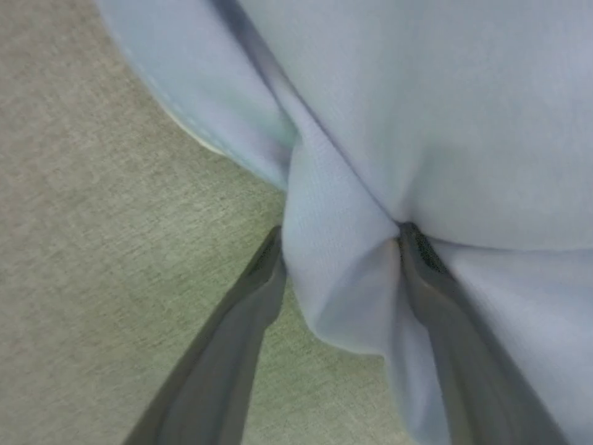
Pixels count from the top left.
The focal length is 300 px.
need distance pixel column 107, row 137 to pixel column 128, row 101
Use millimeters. Approximately 12 millimetres.
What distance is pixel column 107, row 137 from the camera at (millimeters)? Approximately 89 millimetres.
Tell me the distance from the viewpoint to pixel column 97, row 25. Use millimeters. Approximately 80 millimetres.
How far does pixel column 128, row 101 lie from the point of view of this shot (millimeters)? Approximately 85 millimetres.
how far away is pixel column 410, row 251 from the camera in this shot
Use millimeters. Approximately 87 millimetres.
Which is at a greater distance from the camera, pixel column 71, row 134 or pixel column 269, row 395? Pixel column 269, row 395.
